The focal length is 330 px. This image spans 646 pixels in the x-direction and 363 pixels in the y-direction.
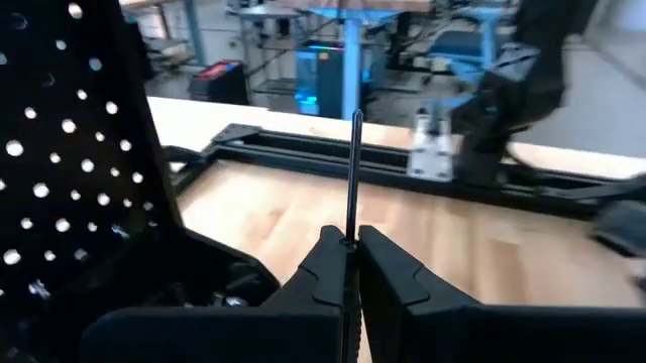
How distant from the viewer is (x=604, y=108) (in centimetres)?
257.3

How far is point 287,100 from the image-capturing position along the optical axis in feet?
9.05

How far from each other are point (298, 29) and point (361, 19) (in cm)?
71.6

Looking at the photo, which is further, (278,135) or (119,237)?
(278,135)

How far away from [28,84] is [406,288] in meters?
0.19

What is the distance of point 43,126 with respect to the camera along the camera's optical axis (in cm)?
15.9

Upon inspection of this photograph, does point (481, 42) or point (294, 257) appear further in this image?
point (481, 42)

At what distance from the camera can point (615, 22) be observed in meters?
4.04

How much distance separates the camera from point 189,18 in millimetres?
3389

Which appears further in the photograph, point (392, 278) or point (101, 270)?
point (101, 270)

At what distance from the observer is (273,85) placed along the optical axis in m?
3.02

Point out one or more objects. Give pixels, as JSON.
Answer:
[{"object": "thin dark metal rod", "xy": [352, 172]}]

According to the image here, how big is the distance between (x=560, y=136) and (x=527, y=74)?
237.6 centimetres

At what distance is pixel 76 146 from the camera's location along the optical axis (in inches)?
6.91

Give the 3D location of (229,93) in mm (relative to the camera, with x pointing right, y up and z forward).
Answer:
(-703, 671, 2401)

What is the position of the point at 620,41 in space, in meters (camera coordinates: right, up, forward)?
(3.570, 1.726, 3.922)

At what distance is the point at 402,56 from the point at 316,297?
3.43m

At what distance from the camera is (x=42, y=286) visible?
180 mm
